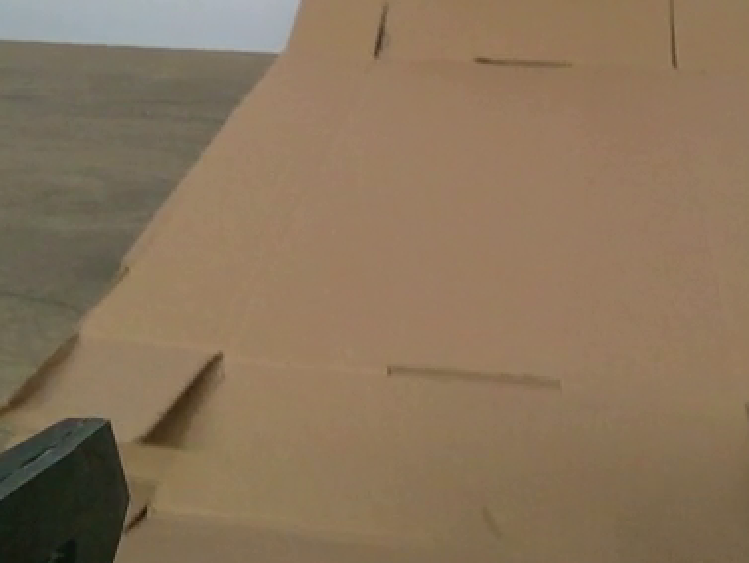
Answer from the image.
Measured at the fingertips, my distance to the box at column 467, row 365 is 18 cm.
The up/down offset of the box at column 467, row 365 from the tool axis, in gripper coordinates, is 10 cm down.
